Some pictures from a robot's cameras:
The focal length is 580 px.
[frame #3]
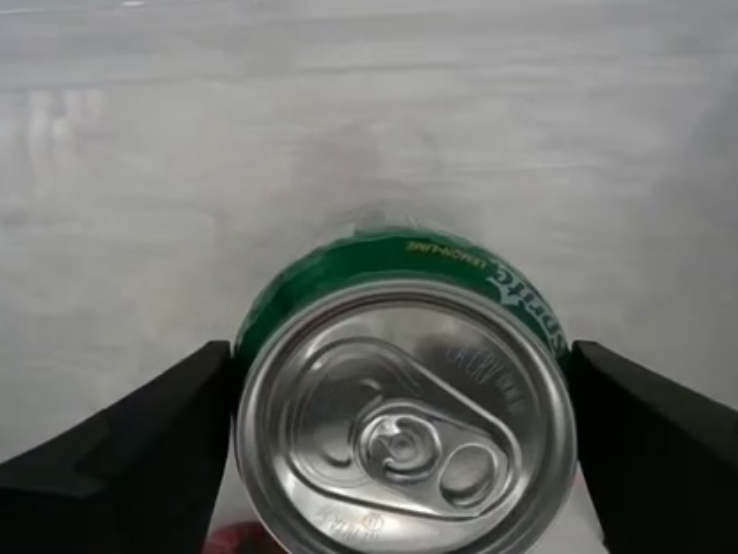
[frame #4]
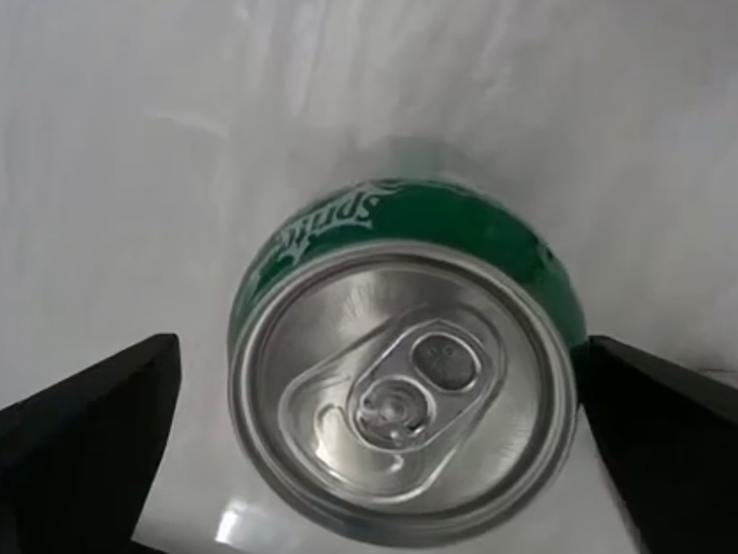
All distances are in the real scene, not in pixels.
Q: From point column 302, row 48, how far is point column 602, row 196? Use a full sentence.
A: From point column 302, row 48 to point column 602, row 196 it is 4.5 in.
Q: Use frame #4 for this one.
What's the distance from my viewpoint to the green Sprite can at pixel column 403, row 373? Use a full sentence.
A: The distance from the camera to the green Sprite can at pixel column 403, row 373 is 3.7 in.
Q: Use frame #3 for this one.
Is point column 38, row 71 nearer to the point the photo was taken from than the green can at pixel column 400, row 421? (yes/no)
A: No
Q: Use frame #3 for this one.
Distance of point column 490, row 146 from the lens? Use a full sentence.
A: Point column 490, row 146 sits 8.3 in from the camera.
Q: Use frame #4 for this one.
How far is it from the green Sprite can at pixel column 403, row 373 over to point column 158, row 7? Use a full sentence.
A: As the crow flies, the green Sprite can at pixel column 403, row 373 to point column 158, row 7 is 6.6 in.
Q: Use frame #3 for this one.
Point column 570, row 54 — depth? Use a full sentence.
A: The distance between the lens and point column 570, row 54 is 8.2 in.
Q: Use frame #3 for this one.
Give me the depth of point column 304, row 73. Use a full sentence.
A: Point column 304, row 73 has a depth from the camera of 7.9 in.
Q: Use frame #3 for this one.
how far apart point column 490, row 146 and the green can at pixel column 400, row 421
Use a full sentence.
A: The vector from point column 490, row 146 to the green can at pixel column 400, row 421 has a length of 5.6 in.
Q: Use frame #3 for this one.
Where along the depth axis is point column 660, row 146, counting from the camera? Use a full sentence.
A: The camera depth at point column 660, row 146 is 8.5 in.
